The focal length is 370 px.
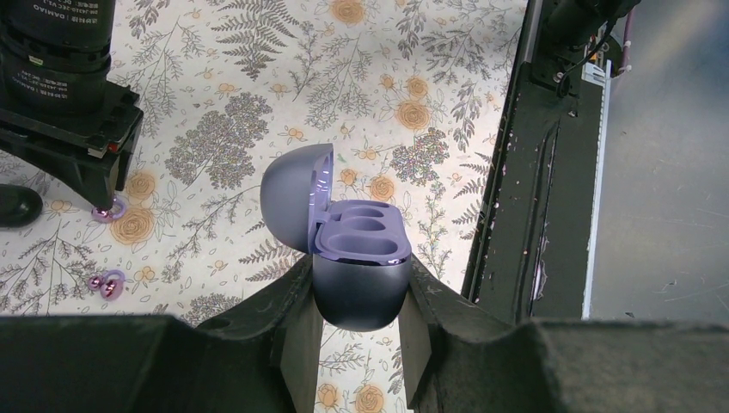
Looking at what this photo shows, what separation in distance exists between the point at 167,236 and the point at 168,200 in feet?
0.12

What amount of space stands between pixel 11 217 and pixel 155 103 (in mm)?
167

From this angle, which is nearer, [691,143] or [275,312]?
[275,312]

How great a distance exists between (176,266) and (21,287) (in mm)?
129

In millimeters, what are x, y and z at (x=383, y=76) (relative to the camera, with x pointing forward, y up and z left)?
(462, 168, -22)

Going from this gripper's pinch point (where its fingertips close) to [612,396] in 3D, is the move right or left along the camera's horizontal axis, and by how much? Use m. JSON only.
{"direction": "right", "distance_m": 0.022}

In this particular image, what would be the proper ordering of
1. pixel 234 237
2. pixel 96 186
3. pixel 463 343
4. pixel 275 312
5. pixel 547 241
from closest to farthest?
pixel 463 343
pixel 275 312
pixel 96 186
pixel 234 237
pixel 547 241

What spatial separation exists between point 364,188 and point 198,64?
9.48 inches

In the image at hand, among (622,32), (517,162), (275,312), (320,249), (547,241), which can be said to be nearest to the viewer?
(275,312)

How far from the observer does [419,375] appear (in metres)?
0.09

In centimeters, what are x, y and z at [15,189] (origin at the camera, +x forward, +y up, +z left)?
(33.1, 1.9, 31.7)

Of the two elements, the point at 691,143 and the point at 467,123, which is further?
the point at 691,143

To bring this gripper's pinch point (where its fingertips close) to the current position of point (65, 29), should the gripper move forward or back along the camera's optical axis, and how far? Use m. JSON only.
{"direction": "forward", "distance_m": 0.073}

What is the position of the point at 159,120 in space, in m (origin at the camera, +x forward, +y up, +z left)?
(0.396, 0.097, 0.223)

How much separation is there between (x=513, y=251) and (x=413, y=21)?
0.33m

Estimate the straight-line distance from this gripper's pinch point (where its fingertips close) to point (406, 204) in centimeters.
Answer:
26.8

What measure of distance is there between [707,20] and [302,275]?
2.691 feet

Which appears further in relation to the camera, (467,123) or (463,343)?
(467,123)

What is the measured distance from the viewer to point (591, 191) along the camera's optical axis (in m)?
0.45

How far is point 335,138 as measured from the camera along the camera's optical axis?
0.42 m

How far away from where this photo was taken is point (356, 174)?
414mm

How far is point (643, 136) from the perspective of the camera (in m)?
0.50

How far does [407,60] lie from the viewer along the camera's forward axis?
47.5cm

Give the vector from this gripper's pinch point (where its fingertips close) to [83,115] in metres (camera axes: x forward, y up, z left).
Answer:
(0.125, 0.090, 0.209)

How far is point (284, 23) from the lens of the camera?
1.518 ft

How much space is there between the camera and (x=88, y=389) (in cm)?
3.0

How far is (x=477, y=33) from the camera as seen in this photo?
0.51 metres
